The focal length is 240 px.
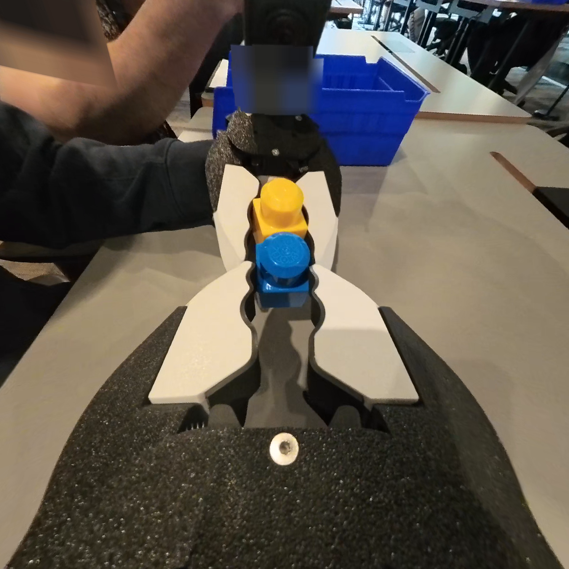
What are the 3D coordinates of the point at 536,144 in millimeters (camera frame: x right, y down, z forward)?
(507, -281, 480)

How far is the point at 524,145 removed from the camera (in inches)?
18.71

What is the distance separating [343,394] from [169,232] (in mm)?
285

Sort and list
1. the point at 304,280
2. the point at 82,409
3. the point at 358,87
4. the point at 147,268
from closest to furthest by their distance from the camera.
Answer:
the point at 304,280 < the point at 82,409 < the point at 147,268 < the point at 358,87

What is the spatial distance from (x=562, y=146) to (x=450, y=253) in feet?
1.565

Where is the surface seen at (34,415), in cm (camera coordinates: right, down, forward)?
(-17.4, 9.2, 16.7)

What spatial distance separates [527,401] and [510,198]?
0.320 m

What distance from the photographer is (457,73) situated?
30.26 inches

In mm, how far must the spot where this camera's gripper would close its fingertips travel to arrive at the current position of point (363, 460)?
107

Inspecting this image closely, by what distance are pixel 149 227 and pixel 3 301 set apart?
0.141m

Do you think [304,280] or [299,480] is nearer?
[299,480]

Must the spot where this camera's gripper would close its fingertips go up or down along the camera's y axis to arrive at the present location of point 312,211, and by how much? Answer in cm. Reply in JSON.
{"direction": "up", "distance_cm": 4.3}

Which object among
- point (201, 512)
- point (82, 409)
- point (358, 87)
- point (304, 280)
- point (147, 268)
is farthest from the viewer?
point (358, 87)

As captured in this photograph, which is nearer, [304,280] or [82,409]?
[304,280]

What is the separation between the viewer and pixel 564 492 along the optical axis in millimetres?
153

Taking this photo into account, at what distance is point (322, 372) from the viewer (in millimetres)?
68

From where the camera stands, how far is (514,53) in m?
2.151

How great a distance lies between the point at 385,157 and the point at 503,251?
0.218m

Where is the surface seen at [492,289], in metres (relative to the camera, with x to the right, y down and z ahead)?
(0.218, 0.006, 0.251)

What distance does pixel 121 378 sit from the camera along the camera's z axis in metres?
0.066

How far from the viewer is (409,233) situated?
0.988 ft

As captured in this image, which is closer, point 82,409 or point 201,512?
point 201,512

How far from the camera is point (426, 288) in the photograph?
24.9 centimetres

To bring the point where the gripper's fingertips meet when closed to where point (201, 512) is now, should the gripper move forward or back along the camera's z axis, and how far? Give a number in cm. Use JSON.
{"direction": "back", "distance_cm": 10.2}

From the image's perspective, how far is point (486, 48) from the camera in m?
2.352

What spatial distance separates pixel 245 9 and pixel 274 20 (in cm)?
1.6

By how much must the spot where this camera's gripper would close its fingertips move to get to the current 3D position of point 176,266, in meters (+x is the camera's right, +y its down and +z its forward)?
(-0.114, -0.008, 0.111)
